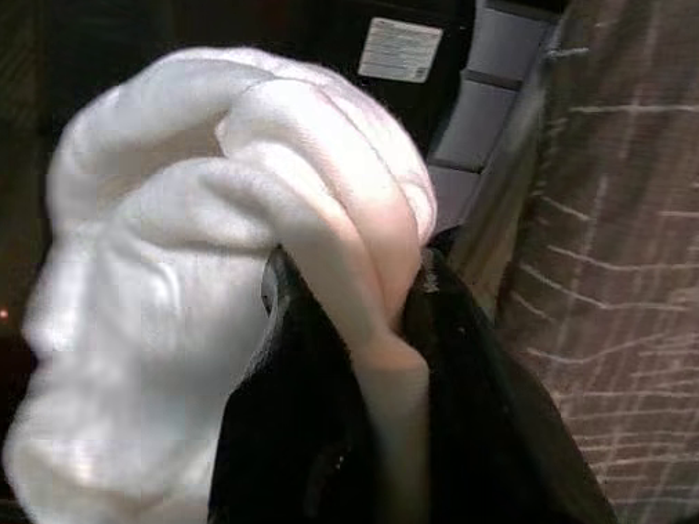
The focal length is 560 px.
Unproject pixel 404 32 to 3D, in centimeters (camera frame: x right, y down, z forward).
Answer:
(4.0, -17.0, 40.9)

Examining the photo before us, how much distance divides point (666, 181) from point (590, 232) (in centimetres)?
3.3

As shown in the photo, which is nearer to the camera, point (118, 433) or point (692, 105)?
point (118, 433)

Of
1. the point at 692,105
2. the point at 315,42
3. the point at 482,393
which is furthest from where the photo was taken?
the point at 315,42

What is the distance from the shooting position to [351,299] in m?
0.07

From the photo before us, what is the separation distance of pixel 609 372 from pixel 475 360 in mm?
206

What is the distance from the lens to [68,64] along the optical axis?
367 mm

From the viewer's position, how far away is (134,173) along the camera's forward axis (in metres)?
0.12

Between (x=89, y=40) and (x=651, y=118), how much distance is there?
13.30 inches

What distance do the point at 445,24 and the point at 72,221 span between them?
359mm

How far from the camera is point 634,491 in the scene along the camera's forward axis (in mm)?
280

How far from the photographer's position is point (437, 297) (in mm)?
72

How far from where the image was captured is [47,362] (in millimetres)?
131

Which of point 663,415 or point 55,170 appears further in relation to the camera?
point 663,415

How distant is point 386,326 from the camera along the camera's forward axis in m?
0.07

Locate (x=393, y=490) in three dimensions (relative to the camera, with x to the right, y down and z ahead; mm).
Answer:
(5, 26, 65)

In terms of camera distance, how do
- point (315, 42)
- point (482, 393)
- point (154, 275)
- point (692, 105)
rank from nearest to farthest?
point (482, 393) < point (154, 275) < point (692, 105) < point (315, 42)

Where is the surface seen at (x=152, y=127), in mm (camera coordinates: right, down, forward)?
(-39, -27, 108)

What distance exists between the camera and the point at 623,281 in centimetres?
23.3

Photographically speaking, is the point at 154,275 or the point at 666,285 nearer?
the point at 154,275

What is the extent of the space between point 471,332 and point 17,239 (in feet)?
1.53

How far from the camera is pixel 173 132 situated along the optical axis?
0.11 meters

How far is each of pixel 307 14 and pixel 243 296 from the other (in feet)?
1.10
